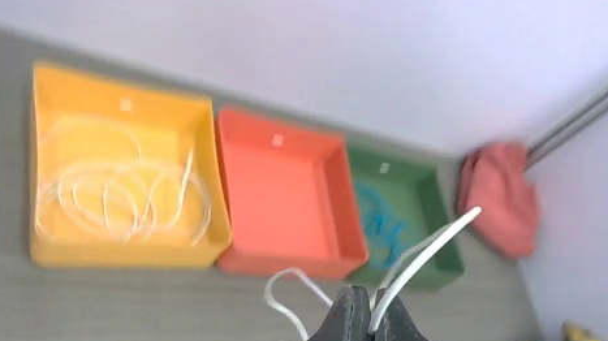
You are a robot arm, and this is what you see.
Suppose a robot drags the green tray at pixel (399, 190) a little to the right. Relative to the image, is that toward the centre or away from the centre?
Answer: away from the centre
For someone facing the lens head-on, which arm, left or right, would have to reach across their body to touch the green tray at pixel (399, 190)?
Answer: right
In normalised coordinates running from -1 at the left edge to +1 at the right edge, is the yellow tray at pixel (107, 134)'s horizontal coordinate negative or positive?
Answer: negative
